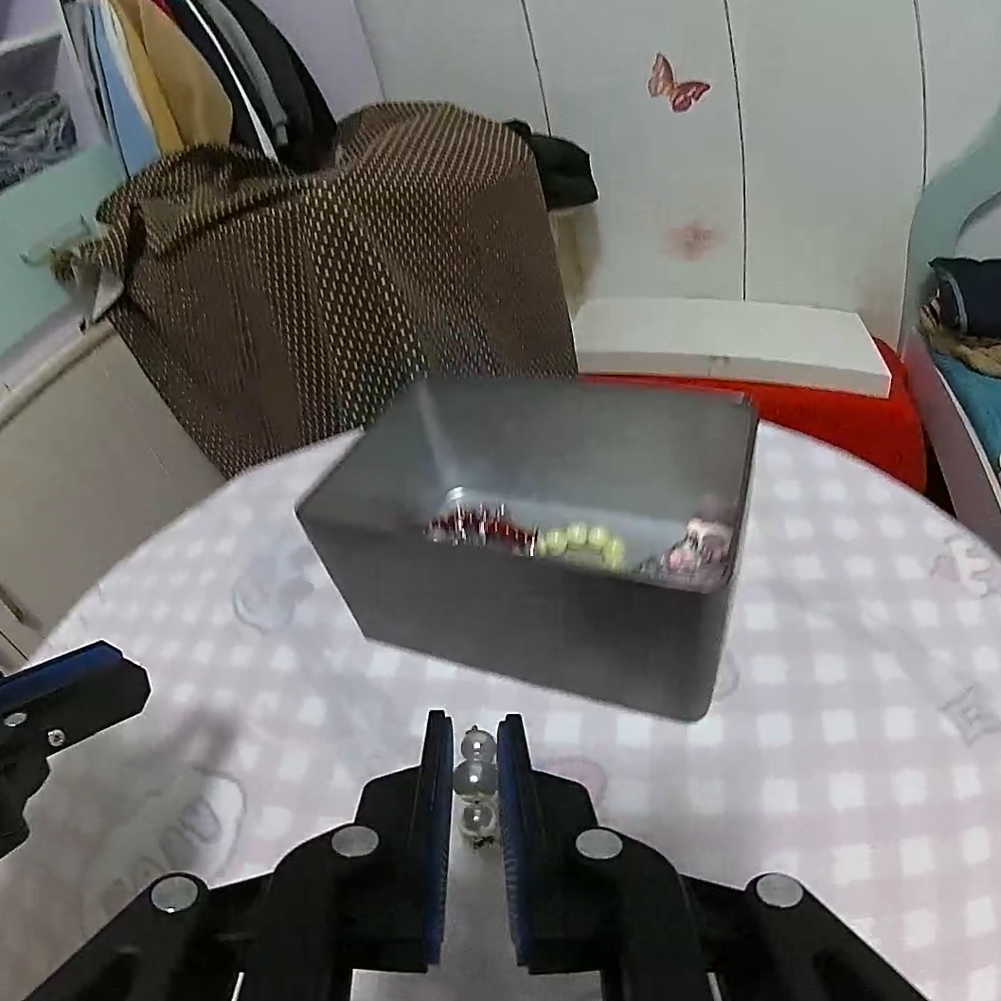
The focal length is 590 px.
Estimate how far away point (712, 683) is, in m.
0.17
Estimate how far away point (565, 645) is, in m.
0.18
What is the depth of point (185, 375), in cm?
78.8
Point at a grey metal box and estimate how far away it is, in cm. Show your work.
Location: (626, 457)
Edge pixels: (490, 671), (550, 378)
Size in the image = √((550 - 490)² + (671 - 378)²) = 299 px
True size ≈ 11.3 cm
Distance = focal length · true size / size in the image = 590 · 11.3 / 299 = 22.3 cm
